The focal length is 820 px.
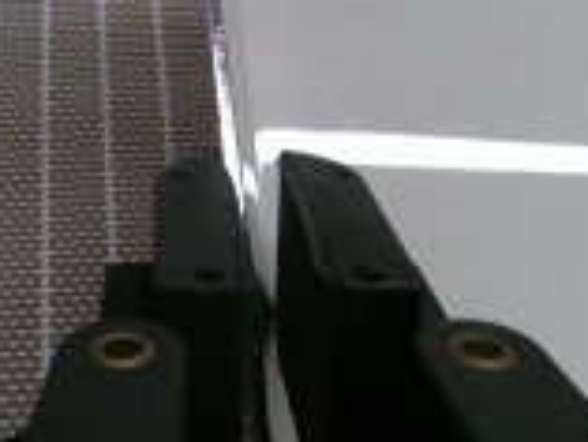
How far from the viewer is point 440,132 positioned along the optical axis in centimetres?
12.5

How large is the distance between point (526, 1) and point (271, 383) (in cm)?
9.0

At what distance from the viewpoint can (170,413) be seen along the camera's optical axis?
6.5 centimetres

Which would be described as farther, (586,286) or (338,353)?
(586,286)

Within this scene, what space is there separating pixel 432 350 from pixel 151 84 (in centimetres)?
11.7

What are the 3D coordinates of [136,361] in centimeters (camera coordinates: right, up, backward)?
(-1.4, -1.2, -7.1)

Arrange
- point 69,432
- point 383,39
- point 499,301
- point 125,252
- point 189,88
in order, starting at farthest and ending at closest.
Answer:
point 189,88 → point 125,252 → point 383,39 → point 499,301 → point 69,432

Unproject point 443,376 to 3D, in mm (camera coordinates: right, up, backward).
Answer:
(12, -13, -71)

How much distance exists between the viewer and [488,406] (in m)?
0.068

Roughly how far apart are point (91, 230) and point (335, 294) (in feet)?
0.293

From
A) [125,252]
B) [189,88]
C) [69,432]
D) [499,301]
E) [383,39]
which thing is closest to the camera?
[69,432]

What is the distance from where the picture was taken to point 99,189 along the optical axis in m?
0.161

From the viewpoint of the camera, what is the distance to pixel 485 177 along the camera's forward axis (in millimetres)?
122

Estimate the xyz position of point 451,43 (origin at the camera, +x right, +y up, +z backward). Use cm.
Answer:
(2.5, 2.9, -13.7)

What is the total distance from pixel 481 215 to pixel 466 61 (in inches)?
1.23

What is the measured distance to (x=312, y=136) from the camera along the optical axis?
0.388 ft

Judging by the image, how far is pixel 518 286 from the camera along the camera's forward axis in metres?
0.111

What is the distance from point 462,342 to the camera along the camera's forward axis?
7.6 centimetres

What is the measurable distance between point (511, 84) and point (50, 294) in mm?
89

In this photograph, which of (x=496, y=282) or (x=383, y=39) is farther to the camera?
(x=383, y=39)

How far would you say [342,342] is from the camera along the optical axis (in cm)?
7.9

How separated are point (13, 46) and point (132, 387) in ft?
0.422

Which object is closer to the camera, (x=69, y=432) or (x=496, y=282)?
(x=69, y=432)
